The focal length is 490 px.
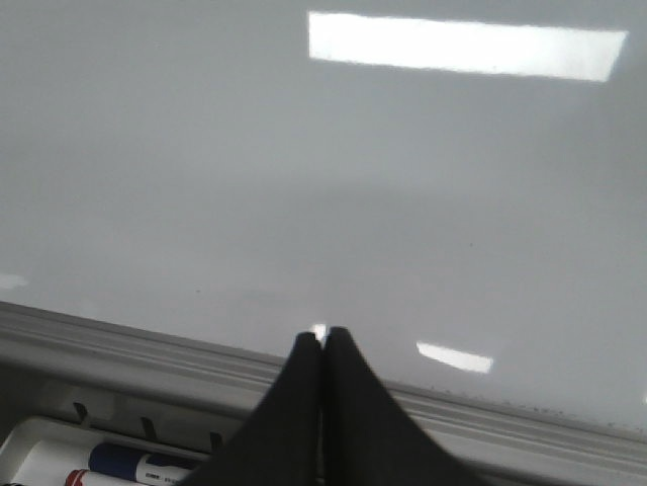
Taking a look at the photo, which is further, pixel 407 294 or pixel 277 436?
pixel 407 294

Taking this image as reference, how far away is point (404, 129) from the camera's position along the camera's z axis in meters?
0.232

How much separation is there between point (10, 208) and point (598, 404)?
0.950 ft

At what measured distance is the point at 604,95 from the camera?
225mm

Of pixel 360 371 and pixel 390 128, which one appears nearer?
pixel 360 371

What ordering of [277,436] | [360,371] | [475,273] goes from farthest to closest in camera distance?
[475,273]
[360,371]
[277,436]

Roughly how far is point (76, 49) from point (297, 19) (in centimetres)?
11.1

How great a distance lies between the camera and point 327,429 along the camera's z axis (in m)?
0.096

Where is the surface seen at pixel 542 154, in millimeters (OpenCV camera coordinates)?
(98, -36, 228)

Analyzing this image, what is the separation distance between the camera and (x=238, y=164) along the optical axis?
0.237 meters

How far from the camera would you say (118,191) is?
0.242 meters

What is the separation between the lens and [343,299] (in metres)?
0.233

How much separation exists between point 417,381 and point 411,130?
11.7 cm

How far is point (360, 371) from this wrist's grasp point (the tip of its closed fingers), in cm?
2.4

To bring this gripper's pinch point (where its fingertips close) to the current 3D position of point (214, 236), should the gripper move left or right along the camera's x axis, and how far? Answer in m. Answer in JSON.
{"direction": "left", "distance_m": 0.055}

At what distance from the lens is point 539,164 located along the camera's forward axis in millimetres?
227

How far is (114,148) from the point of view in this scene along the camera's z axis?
24.3 centimetres

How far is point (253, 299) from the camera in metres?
0.237

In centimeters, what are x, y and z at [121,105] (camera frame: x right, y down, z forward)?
(-10.1, -6.2, 24.4)

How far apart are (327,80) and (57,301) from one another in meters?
0.170

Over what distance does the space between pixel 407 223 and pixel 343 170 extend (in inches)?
1.54

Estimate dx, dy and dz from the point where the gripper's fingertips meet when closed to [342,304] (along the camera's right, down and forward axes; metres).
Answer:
(0.006, 0.002, 0.116)

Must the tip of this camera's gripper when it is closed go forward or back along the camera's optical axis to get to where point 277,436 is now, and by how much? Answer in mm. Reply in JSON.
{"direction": "back", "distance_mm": 45}

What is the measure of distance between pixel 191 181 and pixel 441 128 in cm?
12.1

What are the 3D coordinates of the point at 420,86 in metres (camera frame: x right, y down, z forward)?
(0.043, -0.068, 0.231)

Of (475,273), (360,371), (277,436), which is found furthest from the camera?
(475,273)
